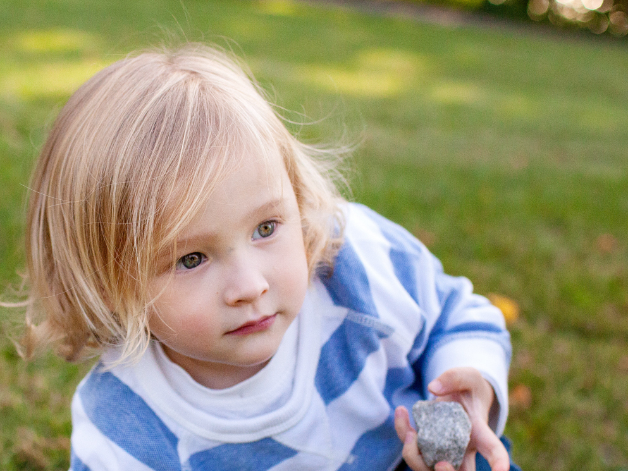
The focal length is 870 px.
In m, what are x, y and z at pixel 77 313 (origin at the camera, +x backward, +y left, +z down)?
(-1.37, 0.38, 0.13)

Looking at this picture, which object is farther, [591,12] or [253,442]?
[591,12]

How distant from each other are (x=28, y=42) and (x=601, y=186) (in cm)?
566

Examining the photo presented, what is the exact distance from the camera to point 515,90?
1028cm

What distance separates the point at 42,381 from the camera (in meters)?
2.35

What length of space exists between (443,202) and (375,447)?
3.18m

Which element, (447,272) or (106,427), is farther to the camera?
(447,272)

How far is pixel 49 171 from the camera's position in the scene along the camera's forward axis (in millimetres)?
1342

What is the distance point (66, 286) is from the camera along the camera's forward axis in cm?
136

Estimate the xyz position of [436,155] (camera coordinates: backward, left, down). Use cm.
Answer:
(-589, -79, -51)

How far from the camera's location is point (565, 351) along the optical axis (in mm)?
3001

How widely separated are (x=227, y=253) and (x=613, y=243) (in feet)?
11.5

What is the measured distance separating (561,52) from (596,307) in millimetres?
13707

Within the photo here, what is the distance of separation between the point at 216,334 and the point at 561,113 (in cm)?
825

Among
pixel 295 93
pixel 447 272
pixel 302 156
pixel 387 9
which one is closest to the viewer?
pixel 302 156

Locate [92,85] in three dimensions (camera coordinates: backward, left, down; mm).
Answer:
(-1362, 350, -236)

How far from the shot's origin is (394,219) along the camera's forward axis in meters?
4.10

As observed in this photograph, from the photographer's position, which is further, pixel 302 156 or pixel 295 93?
pixel 295 93

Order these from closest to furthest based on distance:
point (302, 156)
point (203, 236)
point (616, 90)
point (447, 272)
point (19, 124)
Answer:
point (203, 236) < point (302, 156) < point (447, 272) < point (19, 124) < point (616, 90)

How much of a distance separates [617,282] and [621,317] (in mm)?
374

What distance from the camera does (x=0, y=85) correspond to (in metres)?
6.22

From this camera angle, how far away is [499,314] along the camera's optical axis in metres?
1.64

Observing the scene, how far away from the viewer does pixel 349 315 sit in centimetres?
149
